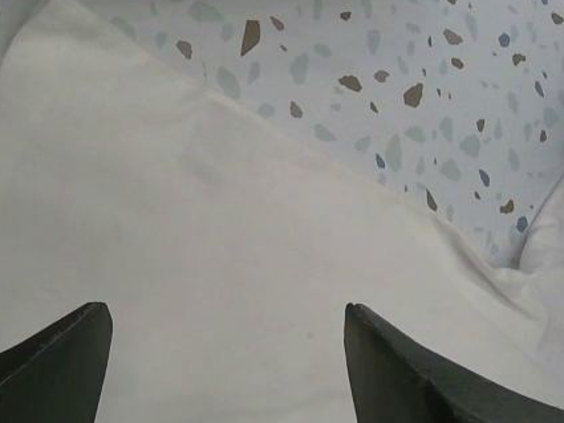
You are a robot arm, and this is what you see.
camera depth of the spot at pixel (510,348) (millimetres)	410
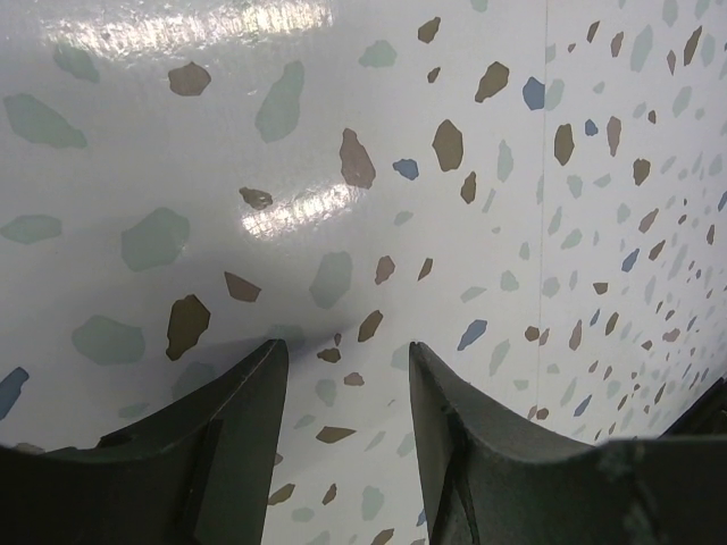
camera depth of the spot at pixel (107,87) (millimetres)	103
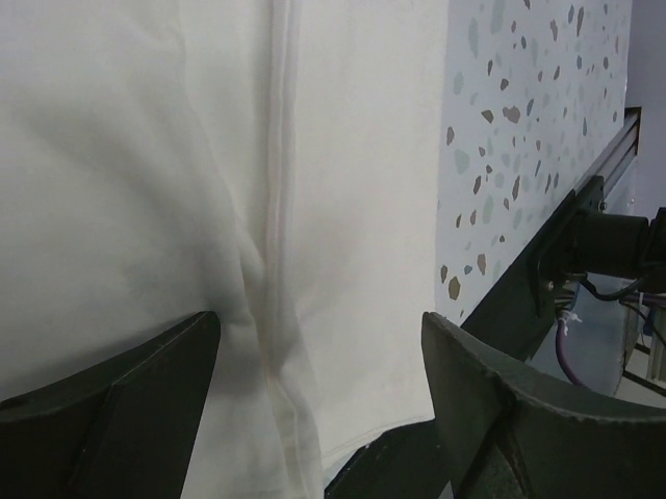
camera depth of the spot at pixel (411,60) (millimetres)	207
